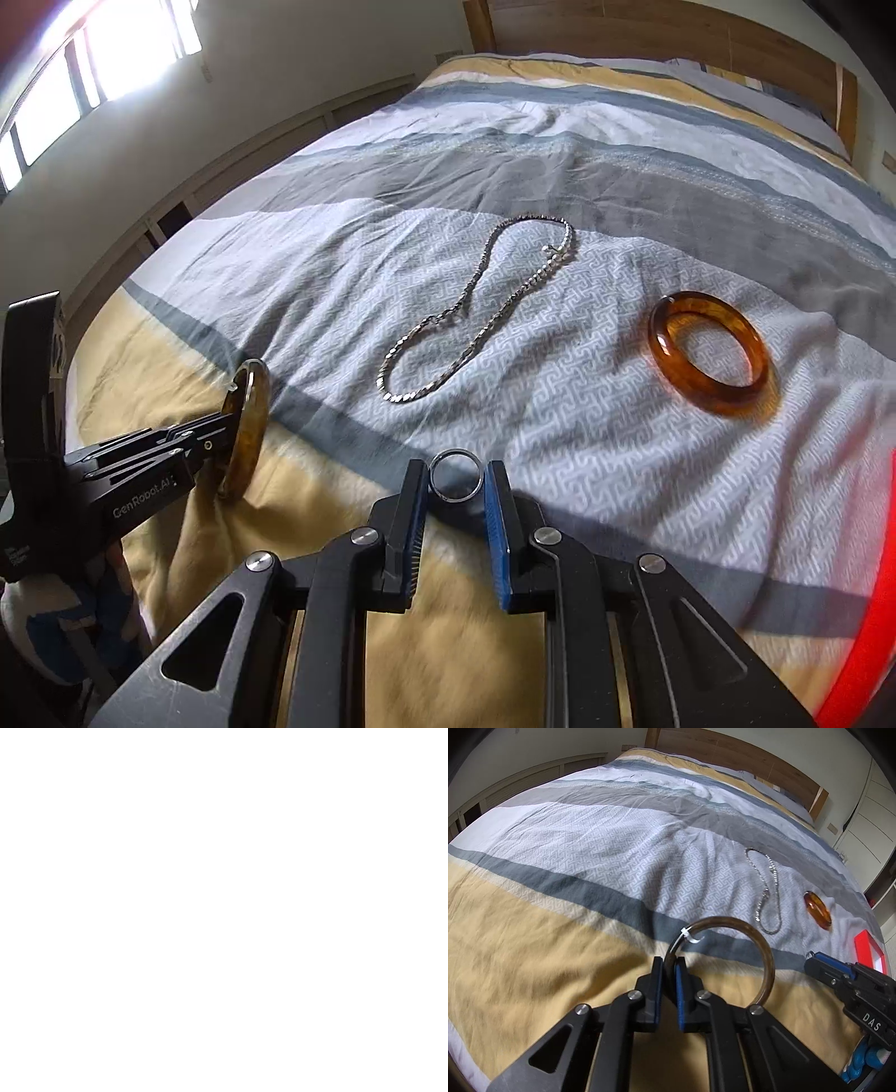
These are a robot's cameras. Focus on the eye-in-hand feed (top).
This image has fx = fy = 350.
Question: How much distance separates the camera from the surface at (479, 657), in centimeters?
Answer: The surface at (479, 657) sits about 9.0 centimeters away.

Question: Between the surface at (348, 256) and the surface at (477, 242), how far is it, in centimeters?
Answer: I get 9.8 centimeters.

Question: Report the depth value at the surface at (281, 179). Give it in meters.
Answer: I'd estimate 0.490 meters.

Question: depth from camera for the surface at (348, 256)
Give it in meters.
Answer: 0.241 meters or so.

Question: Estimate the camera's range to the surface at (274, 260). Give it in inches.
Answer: It's roughly 10.6 inches from the lens.

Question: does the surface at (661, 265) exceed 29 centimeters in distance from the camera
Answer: No

